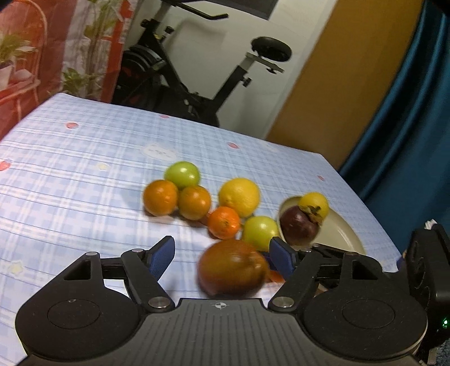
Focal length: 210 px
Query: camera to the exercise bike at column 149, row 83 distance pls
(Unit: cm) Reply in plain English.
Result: From the viewpoint of this photo, the exercise bike at column 149, row 83 is 97.5 centimetres away.
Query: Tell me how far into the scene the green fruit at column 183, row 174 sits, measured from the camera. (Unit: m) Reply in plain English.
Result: The distance between the lens and the green fruit at column 183, row 174 is 0.250 metres.
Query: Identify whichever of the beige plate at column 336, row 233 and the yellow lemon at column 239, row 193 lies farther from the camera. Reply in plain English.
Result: Measured from the camera, the farther of the beige plate at column 336, row 233 and the yellow lemon at column 239, row 193 is the beige plate.
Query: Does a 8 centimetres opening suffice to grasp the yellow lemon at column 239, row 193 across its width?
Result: yes
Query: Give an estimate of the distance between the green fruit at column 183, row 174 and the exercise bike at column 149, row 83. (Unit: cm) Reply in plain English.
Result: A string stretched from the green fruit at column 183, row 174 to the exercise bike at column 149, row 83 would measure 96.5 centimetres.
